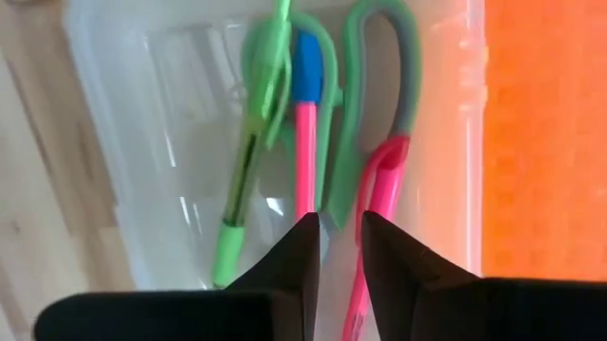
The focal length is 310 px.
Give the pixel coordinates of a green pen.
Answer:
[248,142]

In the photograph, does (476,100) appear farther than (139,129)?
No

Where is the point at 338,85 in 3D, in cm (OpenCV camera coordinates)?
(1.2, -3.5, 12.5)

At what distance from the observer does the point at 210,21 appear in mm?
125

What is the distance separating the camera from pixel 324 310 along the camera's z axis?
16.3 centimetres

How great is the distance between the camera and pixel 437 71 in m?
0.123

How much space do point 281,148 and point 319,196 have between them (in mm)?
26

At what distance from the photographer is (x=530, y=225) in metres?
0.154

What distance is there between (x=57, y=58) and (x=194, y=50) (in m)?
0.059

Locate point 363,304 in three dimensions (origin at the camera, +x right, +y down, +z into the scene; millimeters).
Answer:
(27, 64, 147)

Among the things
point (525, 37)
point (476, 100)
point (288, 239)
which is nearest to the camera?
point (288, 239)

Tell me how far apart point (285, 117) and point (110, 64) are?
0.080 m

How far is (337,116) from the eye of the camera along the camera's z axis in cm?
12.9

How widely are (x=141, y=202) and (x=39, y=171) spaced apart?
0.046 m

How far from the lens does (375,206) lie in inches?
5.13

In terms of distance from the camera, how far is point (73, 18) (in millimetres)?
124

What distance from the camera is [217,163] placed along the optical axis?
0.138 m

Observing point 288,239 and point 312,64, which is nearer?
point 288,239

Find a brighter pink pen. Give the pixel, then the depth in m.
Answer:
(375, 203), 0.130 m
